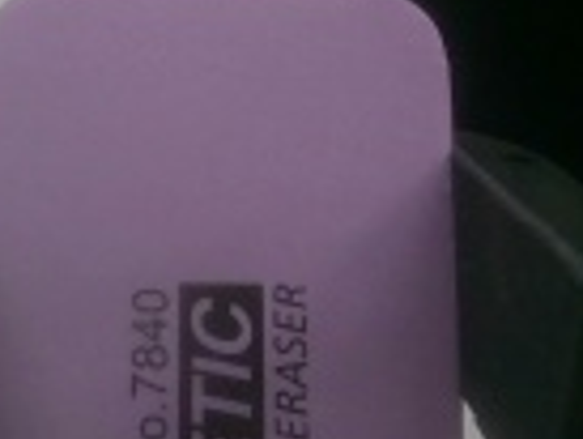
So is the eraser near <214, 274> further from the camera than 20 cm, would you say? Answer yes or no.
No.
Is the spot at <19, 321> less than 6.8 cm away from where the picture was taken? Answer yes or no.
No.
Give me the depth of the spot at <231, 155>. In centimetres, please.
Roughly 9.6 cm.
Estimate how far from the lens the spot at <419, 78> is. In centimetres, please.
Roughly 10.2 cm.
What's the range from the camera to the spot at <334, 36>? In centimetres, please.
Roughly 10.1 cm.
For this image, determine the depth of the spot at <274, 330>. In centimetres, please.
Roughly 9.5 cm.
